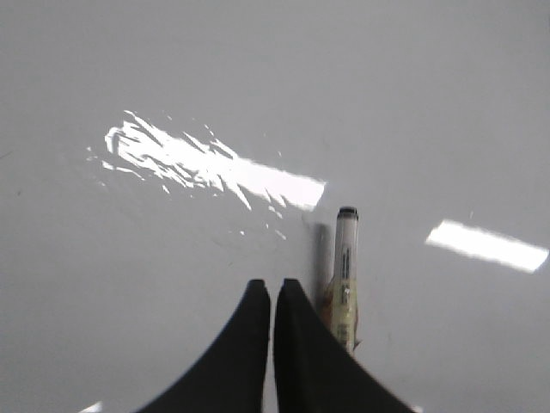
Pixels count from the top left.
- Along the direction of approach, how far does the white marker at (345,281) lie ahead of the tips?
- Roughly 0.150 meters
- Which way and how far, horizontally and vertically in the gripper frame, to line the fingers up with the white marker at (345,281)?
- Right by 0.050 meters, then down by 0.088 meters
